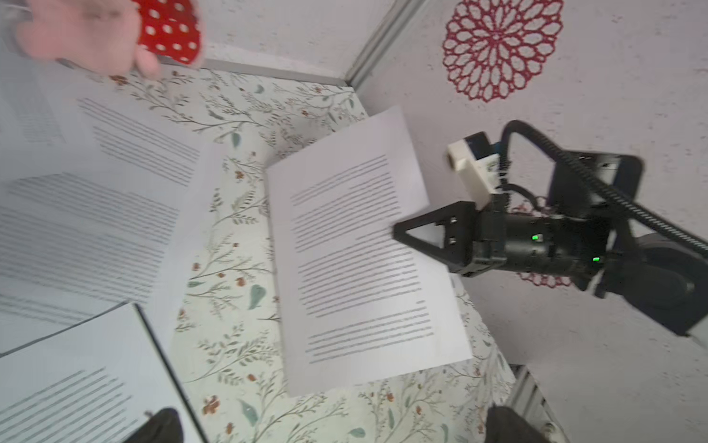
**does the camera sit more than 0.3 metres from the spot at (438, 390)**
Yes.

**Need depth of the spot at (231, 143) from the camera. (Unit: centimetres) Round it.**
About 48 centimetres.

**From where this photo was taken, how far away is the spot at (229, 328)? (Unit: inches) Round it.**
About 14 inches.

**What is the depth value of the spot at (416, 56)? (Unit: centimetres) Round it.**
About 75 centimetres.

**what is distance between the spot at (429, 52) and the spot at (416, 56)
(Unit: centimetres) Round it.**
About 3 centimetres.

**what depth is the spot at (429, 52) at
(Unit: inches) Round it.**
About 29 inches.

